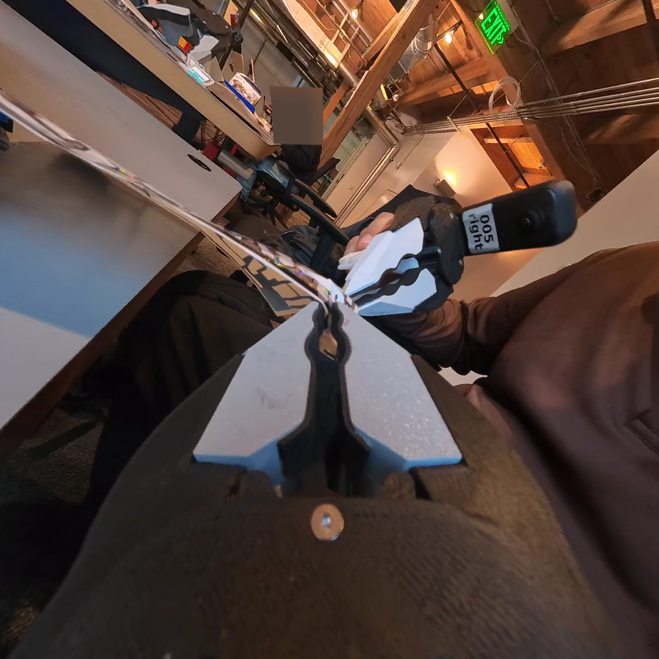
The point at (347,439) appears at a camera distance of 2.9 inches.
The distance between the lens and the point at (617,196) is 88.8 inches.
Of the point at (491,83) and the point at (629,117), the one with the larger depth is the point at (491,83).
